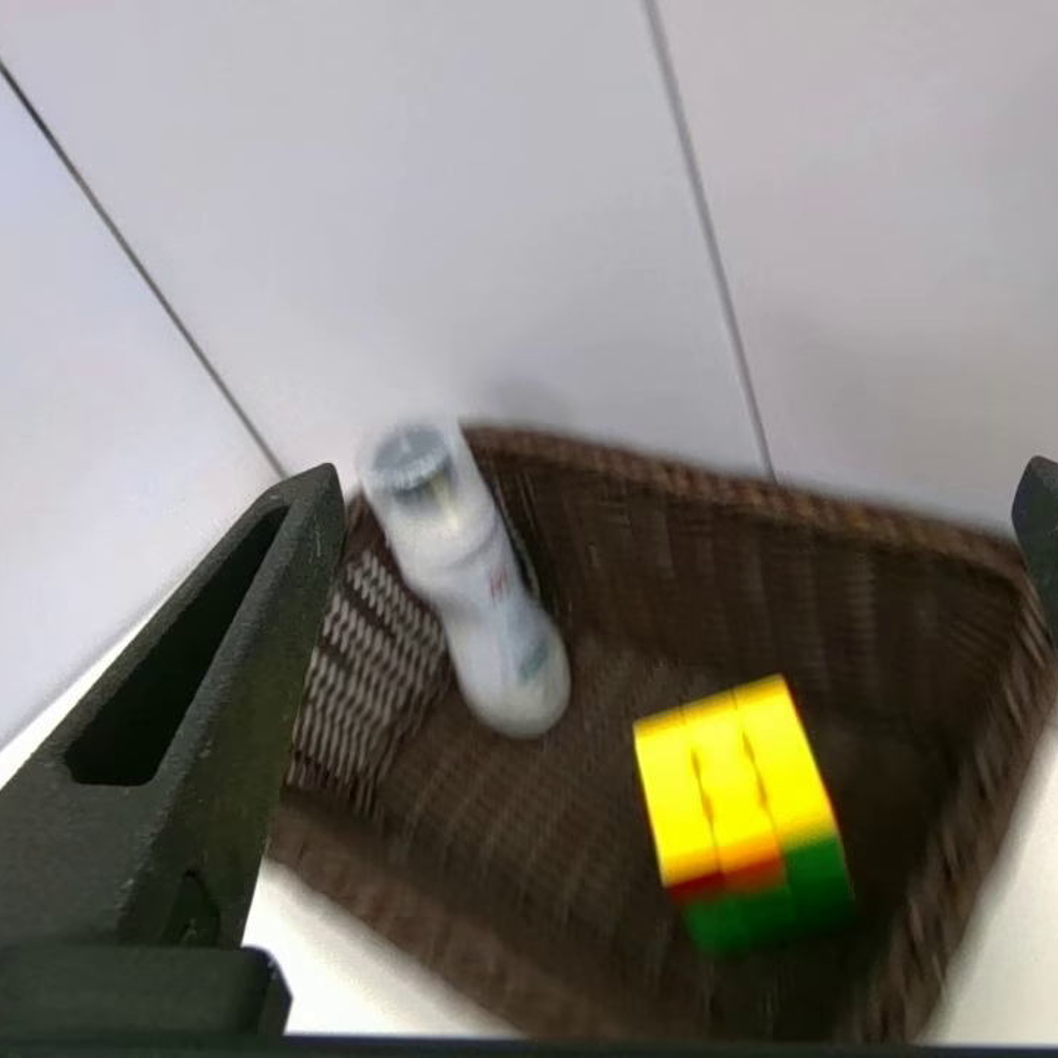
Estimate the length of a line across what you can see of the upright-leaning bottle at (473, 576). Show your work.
Physical size ~ 4.2 cm
Endpoints: (423, 600), (518, 555)
Apparent size = sqrt((518 - 423)**2 + (600 - 555)**2) = 105 px
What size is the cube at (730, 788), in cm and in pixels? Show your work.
Physical size ~ 8.6 cm
Endpoints: (705, 698), (775, 942)
Apparent size = sqrt((775 - 705)**2 + (942 - 698)**2) = 254 px
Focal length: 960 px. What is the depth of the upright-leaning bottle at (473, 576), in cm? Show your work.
Distance = focal length * physical size / apparent size = 960 * 4.2 / 105 = 38.4 cm
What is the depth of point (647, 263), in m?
0.329
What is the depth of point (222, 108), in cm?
40.3
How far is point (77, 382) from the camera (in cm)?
53.6
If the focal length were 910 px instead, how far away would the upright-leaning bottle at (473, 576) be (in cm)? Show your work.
Distance = focal length * physical size / apparent size = 910 * 4.2 / 105 = 36.4 cm
